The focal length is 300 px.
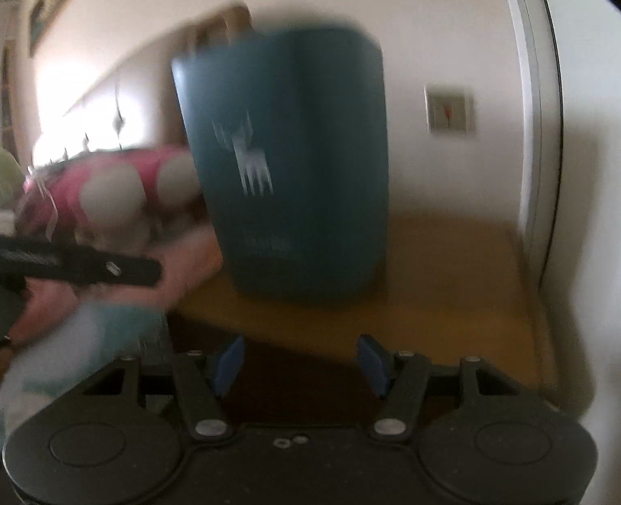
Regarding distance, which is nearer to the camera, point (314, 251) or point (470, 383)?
point (470, 383)

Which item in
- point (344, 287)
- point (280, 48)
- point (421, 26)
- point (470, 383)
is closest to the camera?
point (470, 383)

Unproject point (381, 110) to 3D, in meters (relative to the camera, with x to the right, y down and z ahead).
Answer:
(0.082, -0.165, 0.315)

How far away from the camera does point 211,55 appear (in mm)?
228

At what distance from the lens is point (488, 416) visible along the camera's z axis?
0.05 m

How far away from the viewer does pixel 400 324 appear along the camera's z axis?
33.3cm

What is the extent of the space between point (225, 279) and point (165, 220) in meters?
0.22

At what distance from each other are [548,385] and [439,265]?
0.817ft

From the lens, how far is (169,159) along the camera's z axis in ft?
1.65

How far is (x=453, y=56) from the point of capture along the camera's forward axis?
41.0 cm

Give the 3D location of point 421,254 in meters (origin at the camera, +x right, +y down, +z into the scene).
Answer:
(0.176, 0.002, 0.457)

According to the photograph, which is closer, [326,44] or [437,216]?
[326,44]

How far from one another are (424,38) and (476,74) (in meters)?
0.11

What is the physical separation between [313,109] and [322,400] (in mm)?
333

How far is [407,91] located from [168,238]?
1.755 feet

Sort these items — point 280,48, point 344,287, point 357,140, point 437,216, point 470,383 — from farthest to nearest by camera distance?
point 437,216, point 344,287, point 357,140, point 280,48, point 470,383

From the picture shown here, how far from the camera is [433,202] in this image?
0.56 m

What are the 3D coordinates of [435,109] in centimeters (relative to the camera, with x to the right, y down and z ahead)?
(22.7, -26.5, 47.5)

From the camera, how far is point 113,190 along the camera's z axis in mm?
399

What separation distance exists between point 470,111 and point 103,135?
0.93 meters

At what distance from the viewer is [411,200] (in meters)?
0.58

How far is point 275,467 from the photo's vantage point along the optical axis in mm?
43

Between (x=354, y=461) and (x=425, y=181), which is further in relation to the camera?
(x=425, y=181)
